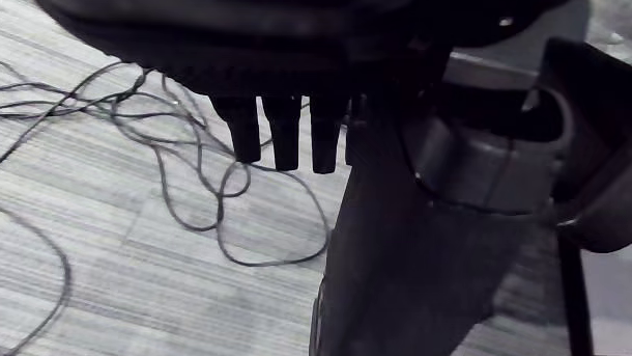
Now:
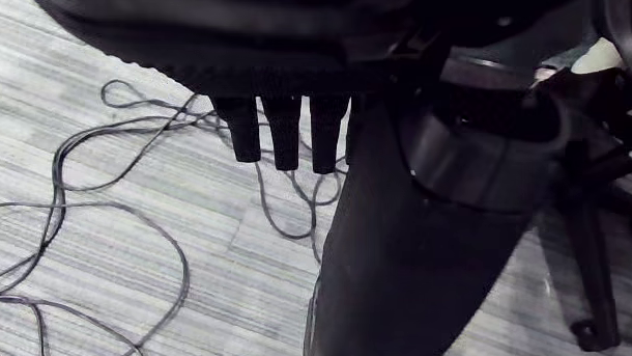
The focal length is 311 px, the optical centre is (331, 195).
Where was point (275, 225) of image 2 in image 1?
[177, 218]
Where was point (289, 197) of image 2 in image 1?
[194, 189]
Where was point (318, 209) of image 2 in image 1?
[225, 200]
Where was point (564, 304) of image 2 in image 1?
hidden
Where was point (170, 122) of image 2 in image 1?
[55, 108]
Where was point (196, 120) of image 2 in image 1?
[86, 106]
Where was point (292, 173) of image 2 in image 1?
[198, 165]
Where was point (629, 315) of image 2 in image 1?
[506, 290]
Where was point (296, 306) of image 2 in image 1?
[200, 299]
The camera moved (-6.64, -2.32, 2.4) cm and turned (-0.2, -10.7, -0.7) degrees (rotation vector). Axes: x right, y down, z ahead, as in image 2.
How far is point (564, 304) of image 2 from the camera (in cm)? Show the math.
In image 1: hidden, so can't triangulate
Depth ~ 67.9 cm
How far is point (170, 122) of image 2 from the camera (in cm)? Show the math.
In image 1: (55, 108)
Lens distortion: small
Corrected for the turn = (55, 108) rotated by (0.2, 10.7, 0.7) degrees = (146, 115)
Parallax in x = 146 - 170 = -24 px
Pixels from centre = 146 - 331 = -185 px
Depth = (focal length * move right - pixels from centre * move ahead) / parallax = (311 * (-6.64) - (-185) * 2.4) / (-24) = (-2065.04 - (-444)) / (-24) = -1621.04 / (-24) = 67.5 cm
